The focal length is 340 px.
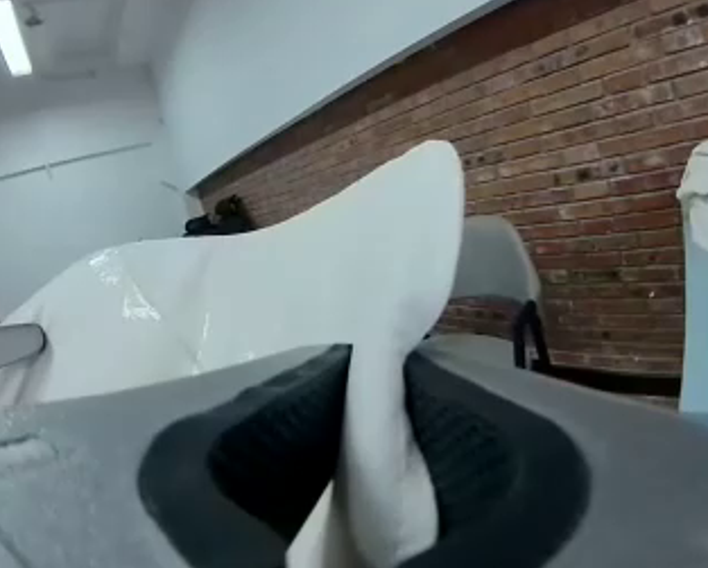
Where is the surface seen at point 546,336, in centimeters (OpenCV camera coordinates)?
(74.4, 23.5, 128.0)

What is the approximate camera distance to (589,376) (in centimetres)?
119.5

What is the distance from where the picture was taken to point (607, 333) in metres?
1.083

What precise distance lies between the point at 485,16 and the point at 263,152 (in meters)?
1.810

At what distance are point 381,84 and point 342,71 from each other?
0.180 m

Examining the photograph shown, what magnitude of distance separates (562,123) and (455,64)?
0.432 m

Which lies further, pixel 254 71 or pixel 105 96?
pixel 105 96

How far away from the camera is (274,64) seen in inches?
60.14

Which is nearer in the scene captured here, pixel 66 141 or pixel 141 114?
pixel 66 141

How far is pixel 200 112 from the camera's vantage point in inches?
100.70

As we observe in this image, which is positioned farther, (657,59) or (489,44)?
(489,44)

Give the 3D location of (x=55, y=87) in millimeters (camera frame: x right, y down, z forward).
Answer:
(-3449, -1942, 2706)

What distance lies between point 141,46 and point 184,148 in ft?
4.278

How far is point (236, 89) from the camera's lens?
75.98 inches

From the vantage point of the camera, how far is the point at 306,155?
189.3 cm

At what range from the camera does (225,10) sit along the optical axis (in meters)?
1.658

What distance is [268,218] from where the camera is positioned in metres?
2.618
